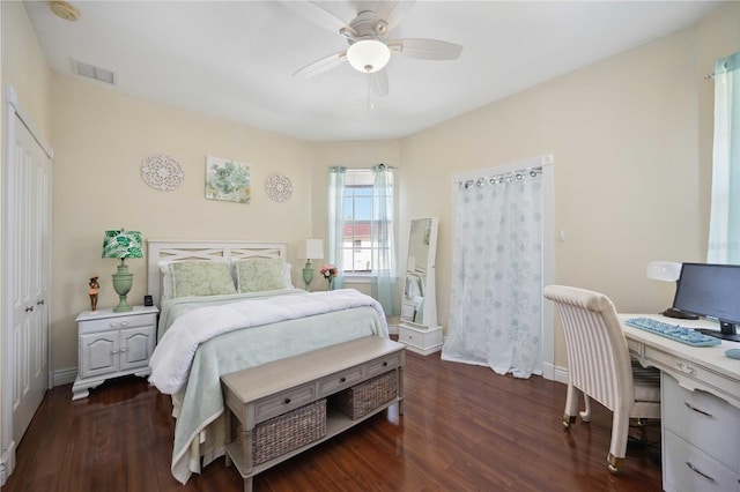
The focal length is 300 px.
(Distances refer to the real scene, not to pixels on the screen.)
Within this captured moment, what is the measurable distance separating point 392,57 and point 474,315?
8.86 ft

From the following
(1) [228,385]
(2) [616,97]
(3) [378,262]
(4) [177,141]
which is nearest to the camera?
(1) [228,385]

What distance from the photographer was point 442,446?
1.91m

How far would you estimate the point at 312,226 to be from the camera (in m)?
4.49

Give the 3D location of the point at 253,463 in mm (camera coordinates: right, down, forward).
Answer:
(-606, 1137, 1555)

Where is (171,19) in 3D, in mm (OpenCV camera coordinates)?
(-1359, -1557, 2043)

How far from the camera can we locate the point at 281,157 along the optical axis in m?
4.21

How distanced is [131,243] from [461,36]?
131 inches

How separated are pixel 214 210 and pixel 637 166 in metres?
4.24

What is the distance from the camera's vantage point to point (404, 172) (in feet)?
14.2

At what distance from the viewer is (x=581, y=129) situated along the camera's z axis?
2.68 metres

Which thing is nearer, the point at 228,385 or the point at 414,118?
the point at 228,385

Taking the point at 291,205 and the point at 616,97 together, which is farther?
the point at 291,205

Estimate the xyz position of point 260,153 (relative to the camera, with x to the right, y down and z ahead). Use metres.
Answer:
(-1.48, -1.26, 4.03)

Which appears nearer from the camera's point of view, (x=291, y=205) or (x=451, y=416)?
(x=451, y=416)

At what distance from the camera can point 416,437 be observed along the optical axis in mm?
2002

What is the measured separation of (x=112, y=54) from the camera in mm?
2449

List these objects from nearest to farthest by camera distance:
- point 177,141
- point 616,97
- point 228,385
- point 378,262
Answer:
point 228,385
point 616,97
point 177,141
point 378,262

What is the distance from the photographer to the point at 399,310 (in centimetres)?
435

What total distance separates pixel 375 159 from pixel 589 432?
3.78 m

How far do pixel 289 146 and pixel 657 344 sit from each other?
4.29m

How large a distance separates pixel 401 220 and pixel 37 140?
364 centimetres

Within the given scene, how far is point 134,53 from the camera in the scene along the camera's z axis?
95.5 inches
